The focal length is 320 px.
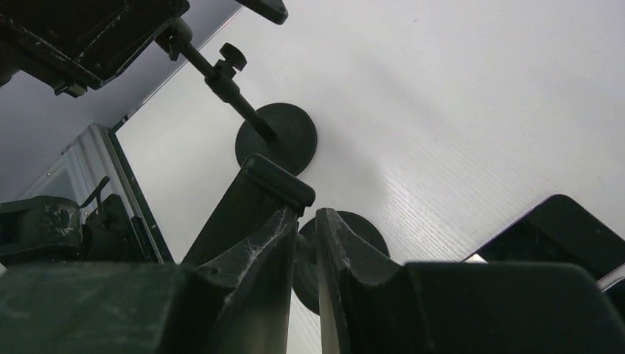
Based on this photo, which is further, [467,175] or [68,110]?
[68,110]

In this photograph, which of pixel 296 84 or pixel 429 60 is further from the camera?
pixel 296 84

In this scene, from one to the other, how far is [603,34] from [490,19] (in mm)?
110

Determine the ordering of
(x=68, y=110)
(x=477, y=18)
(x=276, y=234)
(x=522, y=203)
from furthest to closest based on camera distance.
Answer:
(x=68, y=110) → (x=477, y=18) → (x=522, y=203) → (x=276, y=234)

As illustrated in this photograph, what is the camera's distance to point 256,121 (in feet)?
1.176

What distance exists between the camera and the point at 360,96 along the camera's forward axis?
0.410 meters

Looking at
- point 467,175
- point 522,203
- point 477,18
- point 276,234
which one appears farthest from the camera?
point 477,18

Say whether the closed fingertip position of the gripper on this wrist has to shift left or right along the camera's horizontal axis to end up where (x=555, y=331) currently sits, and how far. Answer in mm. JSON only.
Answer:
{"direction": "right", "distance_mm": 26}

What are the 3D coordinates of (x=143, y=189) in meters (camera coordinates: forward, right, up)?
(0.501, -0.264, -0.023)

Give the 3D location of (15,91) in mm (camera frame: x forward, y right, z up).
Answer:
(504, -472, 135)

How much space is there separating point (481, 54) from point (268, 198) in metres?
0.345

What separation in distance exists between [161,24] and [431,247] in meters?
0.300

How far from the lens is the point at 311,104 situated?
0.435 metres

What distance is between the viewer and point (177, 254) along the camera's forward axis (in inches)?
16.98

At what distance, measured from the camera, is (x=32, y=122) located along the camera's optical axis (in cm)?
54.6

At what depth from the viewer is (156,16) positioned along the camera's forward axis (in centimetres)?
20.9

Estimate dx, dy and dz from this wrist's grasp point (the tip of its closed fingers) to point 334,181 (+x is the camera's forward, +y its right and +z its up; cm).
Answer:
(23.3, 3.2, 1.2)

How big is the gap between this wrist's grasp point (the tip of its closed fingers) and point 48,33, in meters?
0.186

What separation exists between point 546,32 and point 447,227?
0.809 feet

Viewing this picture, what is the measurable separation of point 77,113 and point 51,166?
4.94 inches

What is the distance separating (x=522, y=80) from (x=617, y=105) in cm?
8.4

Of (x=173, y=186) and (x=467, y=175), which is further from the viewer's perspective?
(x=173, y=186)

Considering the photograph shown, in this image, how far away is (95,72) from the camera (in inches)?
8.22

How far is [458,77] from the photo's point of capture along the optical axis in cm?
36.9

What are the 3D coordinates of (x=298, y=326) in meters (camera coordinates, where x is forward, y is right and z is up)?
(0.339, -0.013, -0.161)

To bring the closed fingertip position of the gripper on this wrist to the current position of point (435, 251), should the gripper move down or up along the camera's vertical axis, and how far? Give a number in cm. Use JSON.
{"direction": "down", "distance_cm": 5.7}

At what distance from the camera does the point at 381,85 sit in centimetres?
40.5
